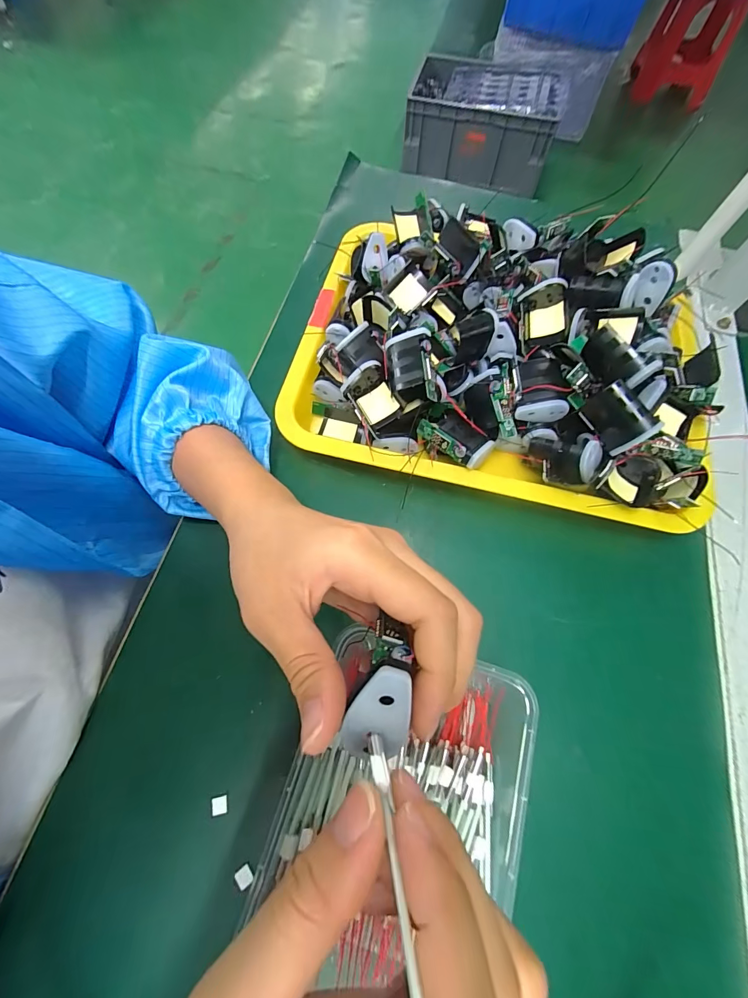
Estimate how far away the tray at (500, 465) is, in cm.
29.4
